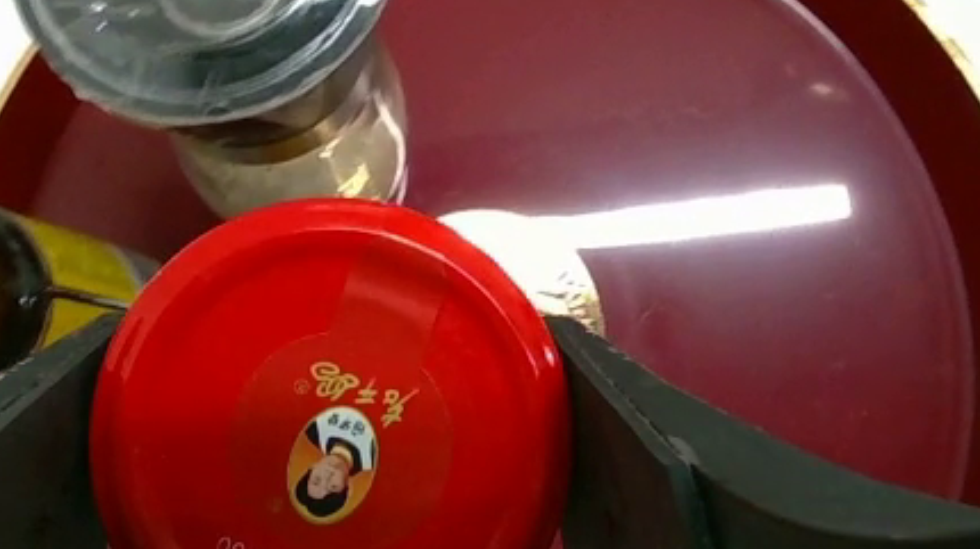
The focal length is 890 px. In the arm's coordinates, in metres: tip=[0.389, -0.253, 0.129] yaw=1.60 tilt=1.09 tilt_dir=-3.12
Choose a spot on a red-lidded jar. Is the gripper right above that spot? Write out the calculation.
Red-lidded jar: at (331, 436)
Spot straight below the gripper: (335, 337)
Offset right in the picture ≈ 0.001 m
Offset up in the picture ≈ -0.016 m
Picture right, in the arm's axes = (cos(yaw), sin(yaw)) = (cos(1.60), sin(1.60)) = (-0.029, 1.000)
Picture up, in the arm's axes = (-sin(yaw), cos(yaw)) = (-1.000, -0.029)
Move = offset right · picture right + offset up · picture up = 0.001 · (-0.029, 1.000) + (-0.016) · (-1.000, -0.029) = (0.016, 0.001) m
Target = tip + move = (0.389, -0.253) + (0.016, 0.001) = (0.405, -0.252) m
Distance to move = √(0.016² + 0.001²) = 0.016 m
Lined up (within 0.02 m)? 0.016 < 0.02, so yes
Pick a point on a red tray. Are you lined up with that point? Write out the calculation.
Red tray: at (646, 53)
Spot straight below the gripper: (335, 337)
Offset right in the picture ≈ 0.090 m
Offset up in the picture ≈ 0.094 m
Picture right, in the arm's axes = (cos(yaw), sin(yaw)) = (cos(1.60), sin(1.60)) = (-0.029, 1.000)
Picture up, in the arm's axes = (-sin(yaw), cos(yaw)) = (-1.000, -0.029)
Move = offset right · picture right + offset up · picture up = 0.090 · (-0.029, 1.000) + 0.094 · (-1.000, -0.029) = (-0.097, 0.087) m
Target = tip + move = (0.389, -0.253) + (-0.097, 0.087) = (0.292, -0.166) m
Distance to move = √((-0.097)² + 0.087²) = 0.130 m
Lined up (within 0.02 m)? 0.130 ≥ 0.02, so no
